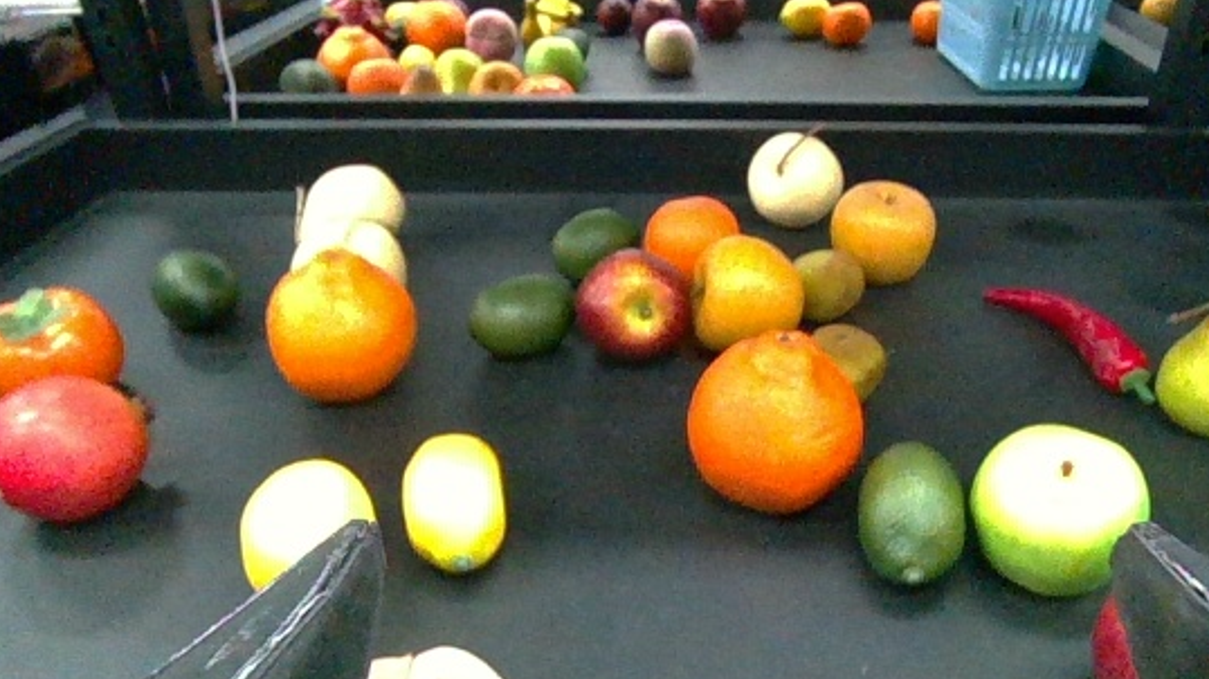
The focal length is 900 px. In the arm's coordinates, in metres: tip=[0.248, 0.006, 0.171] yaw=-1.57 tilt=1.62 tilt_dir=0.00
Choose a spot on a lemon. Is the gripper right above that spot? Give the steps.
Lemon: pixel (457, 498)
Where the gripper would land: below the image
Error right in the image ≈ -0.127 m
Error up in the image ≈ 0.316 m
Image right, in the arm's axes = (cos(yaw), sin(yaw)) = (cos(-1.57), sin(-1.57)) = (0.001, -1.000)
Image up, in the arm's axes = (-sin(yaw), cos(yaw)) = (1.000, 0.001)
Move = error right × image right + error up × image up = -0.127 × (0.001, -1.000) + 0.316 × (1.000, 0.001) = (0.316, 0.127) m
Goal = tip + move = (0.248, 0.006) + (0.316, 0.127) = (0.564, 0.133) m
Distance to move = √(0.316² + 0.127²) = 0.341 m
Lined up (within 0.02 m)? 0.341 ≥ 0.02, so no
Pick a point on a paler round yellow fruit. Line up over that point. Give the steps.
Paler round yellow fruit: pixel (300, 520)
Where the gripper would land: below the image
Error right in the image ≈ -0.200 m
Error up in the image ≈ 0.284 m
Image right, in the arm's axes = (cos(yaw), sin(yaw)) = (cos(-1.57), sin(-1.57)) = (0.001, -1.000)
Image up, in the arm's axes = (-sin(yaw), cos(yaw)) = (1.000, 0.001)
Move = error right × image right + error up × image up = -0.200 × (0.001, -1.000) + 0.284 × (1.000, 0.001) = (0.284, 0.200) m
Goal = tip + move = (0.248, 0.006) + (0.284, 0.200) = (0.532, 0.206) m
Distance to move = √(0.284² + 0.200²) = 0.347 m
Lined up already (within 0.02 m)? 0.347 ≥ 0.02, so no
